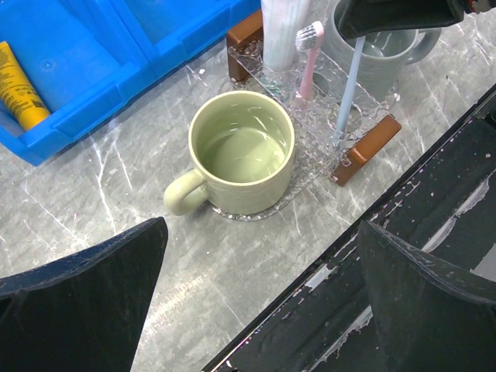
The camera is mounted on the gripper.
What lateral correction lines the TCP up with the toothbrush at (x=311, y=34)? No need to be exact.

Right: 0.03 m.

Work out how far the gripper fingertips are from the green mug at (x=254, y=127). No need to be exact.

0.22 m.

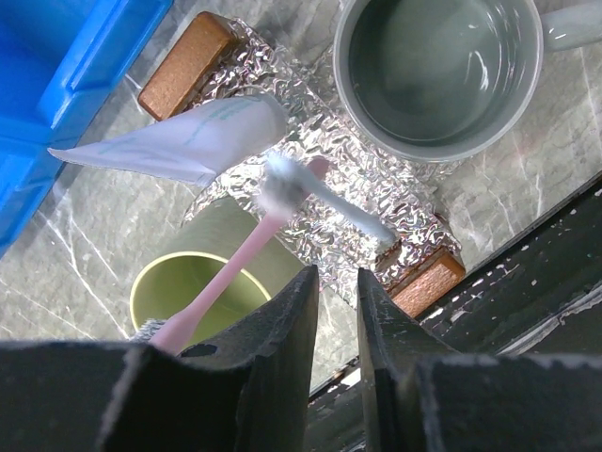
What lateral correction lines the TCP up with the green mug at (x=196, y=253)? No need to be exact.

Left: 0.08 m.

